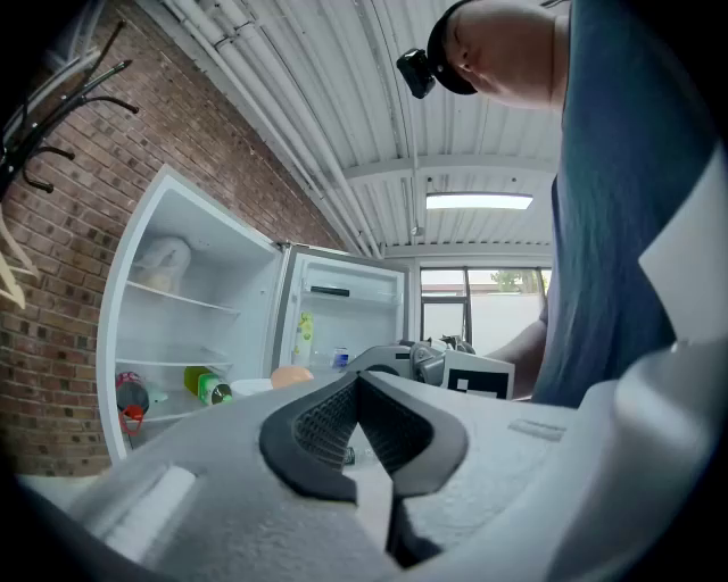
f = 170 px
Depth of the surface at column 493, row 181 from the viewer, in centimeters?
From where the picture was taken, the surface at column 493, row 181 is about 154.9 centimeters away.

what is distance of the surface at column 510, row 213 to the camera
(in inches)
The distance between the lens and the surface at column 510, row 213 is 78.8 inches.

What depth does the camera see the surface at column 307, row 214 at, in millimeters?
The surface at column 307, row 214 sits 1713 millimeters from the camera.

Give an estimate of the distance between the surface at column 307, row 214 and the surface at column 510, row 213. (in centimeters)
Taking depth into account, the surface at column 307, row 214 and the surface at column 510, row 213 are 284.5 centimeters apart.

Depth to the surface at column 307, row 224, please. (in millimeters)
The distance from the camera to the surface at column 307, row 224 is 1733 millimeters.

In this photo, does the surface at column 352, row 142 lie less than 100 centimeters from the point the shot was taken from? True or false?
false

